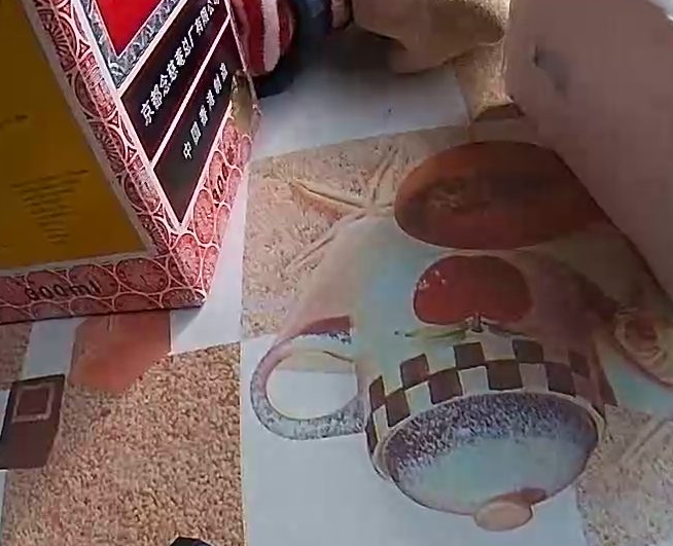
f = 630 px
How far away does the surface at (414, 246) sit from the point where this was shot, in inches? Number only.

6.1

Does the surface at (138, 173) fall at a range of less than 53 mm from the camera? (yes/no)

no

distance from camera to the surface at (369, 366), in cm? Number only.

13.7

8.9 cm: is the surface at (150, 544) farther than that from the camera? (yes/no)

yes

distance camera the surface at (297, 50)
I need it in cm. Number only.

19.5

